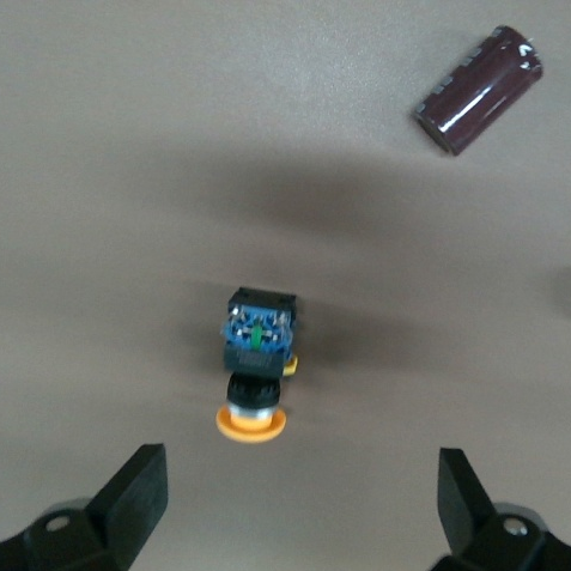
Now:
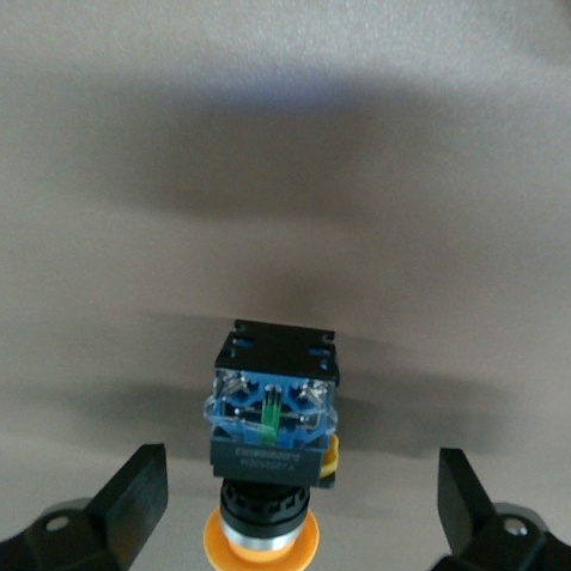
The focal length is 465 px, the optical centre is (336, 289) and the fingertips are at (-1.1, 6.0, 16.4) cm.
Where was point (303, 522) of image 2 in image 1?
[276, 406]
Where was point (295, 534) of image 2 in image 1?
[270, 412]
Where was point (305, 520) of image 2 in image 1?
[277, 406]
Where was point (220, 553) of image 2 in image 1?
[226, 423]
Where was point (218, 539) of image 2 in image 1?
[225, 415]
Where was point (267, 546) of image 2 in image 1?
[254, 415]
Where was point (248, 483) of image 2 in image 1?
[243, 375]
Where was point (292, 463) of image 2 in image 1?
[267, 362]
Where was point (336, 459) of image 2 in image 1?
[294, 365]
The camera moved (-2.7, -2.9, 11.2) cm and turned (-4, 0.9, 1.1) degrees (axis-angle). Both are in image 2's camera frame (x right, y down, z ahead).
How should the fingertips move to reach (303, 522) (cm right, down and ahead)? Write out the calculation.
Match in image 1: (276, 406)
Lens distortion: small
Without the rotation = (276, 406) rotated by (4, -0.9, -1.1) degrees = (271, 373)
Disparity in y = 373 - 522 = -149 px
Pixels from centre = 373 - 289 = 84 px
Depth = (focal length * move down - pixels from centre * move ahead) / disparity = (465 * (-2.9) - 84 * 11.2) / (-149) = (-1348.5 - 940.8) / (-149) = -2289.3 / (-149) = 15.4 cm
Right of the camera = (x - centre x) * depth / focal length = (303 - 336) * 15.4 / 465 = -1.1 cm
Down from the camera = (y - centre y) * depth / focal length = (522 - 289) * 15.4 / 465 = 7.7 cm
Offset = (right, down, depth) - fingertips = (-1.1, 7.7, 15.4) - (-1.1, 6.0, 16.4) = (0.0, 1.7, -1.0) cm
If I closed now, would that point be between the fingertips? maybe
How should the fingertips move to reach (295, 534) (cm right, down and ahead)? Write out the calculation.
Match in image 1: (270, 412)
Lens distortion: small
Without the rotation = (270, 412) rotated by (4, -0.9, -1.1) degrees = (266, 379)
Disparity in y = 379 - 534 = -155 px
Pixels from centre = 379 - 289 = 90 px
Depth = (focal length * move down - pixels from centre * move ahead) / disparity = (465 * (-2.9) - 90 * 11.2) / (-155) = (-1348.5 - 1008) / (-155) = -2356.5 / (-155) = 15.2 cm
Right of the camera = (x - centre x) * depth / focal length = (295 - 336) * 15.2 / 465 = -1.3 cm
Down from the camera = (y - centre y) * depth / focal length = (534 - 289) * 15.2 / 465 = 8.0 cm
Offset = (right, down, depth) - fingertips = (-1.3, 8.0, 15.2) - (-1.1, 6.0, 16.4) = (-0.2, 2.0, -1.2) cm
If I closed now, would that point be between the fingertips? no
